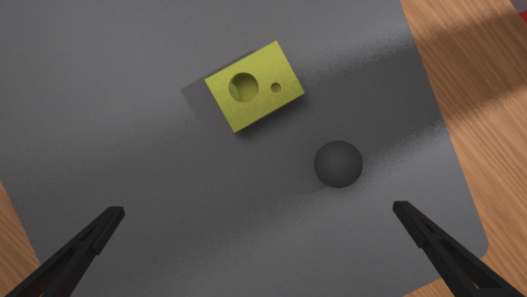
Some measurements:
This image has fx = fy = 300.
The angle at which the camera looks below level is 84 deg.
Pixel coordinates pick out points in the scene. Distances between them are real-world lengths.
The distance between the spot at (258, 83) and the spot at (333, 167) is 0.10 meters.
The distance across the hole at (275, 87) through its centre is 0.01 meters.
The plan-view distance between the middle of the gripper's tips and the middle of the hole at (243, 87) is 0.07 meters.
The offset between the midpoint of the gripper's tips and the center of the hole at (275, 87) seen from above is 0.08 meters.
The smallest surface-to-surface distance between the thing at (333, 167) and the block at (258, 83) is 0.05 meters.
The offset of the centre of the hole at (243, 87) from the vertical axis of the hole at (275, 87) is 0.03 meters.
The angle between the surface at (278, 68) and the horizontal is 0 deg.
